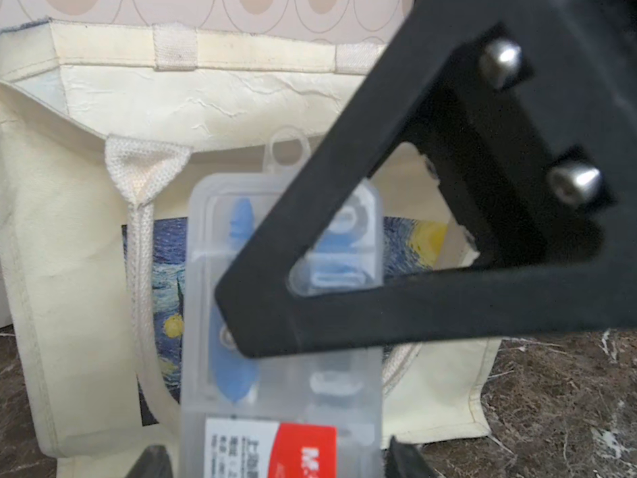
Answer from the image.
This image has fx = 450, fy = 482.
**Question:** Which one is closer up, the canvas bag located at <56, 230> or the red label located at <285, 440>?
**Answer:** the red label

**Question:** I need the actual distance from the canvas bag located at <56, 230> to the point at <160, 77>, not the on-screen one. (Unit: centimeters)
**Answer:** 17.3 centimetres

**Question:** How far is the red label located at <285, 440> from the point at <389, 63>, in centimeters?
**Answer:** 6.9 centimetres

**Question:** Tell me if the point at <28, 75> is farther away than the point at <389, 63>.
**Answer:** yep

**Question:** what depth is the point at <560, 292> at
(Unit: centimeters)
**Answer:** 7.2 centimetres

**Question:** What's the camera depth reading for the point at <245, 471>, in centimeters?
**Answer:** 9.1 centimetres

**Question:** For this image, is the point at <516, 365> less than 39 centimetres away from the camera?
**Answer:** nope

